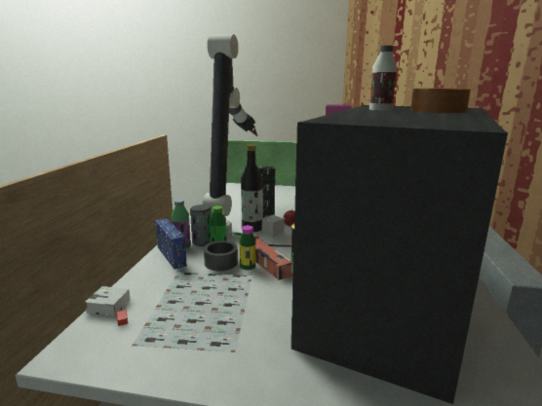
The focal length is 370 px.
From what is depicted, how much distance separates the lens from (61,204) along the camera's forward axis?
117.2 cm

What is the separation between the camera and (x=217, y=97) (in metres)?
1.17

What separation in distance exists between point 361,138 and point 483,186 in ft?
0.58

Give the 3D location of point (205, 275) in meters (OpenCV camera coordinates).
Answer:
(-0.181, 0.197, 0.999)

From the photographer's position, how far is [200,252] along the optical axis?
112.8 cm

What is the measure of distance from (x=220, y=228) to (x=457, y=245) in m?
0.73

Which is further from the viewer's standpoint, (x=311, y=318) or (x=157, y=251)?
(x=157, y=251)

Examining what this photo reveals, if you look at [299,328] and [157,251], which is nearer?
[299,328]

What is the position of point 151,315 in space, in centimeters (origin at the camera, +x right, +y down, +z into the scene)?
(-27.0, 25.5, 82.3)

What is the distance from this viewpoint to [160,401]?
61.3 cm

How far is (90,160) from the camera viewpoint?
1297mm

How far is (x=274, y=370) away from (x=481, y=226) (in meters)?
0.43

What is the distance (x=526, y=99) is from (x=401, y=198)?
7.929 ft

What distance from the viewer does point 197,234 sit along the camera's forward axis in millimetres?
1155

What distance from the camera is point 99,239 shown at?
138.5cm

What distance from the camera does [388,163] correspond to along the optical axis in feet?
1.79

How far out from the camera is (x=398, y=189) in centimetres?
55.1

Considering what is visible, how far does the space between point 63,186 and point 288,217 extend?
29.79 inches

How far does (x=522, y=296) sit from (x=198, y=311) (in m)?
1.31

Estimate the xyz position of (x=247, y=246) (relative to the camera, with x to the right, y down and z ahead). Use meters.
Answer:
(-0.066, 0.121, 1.005)
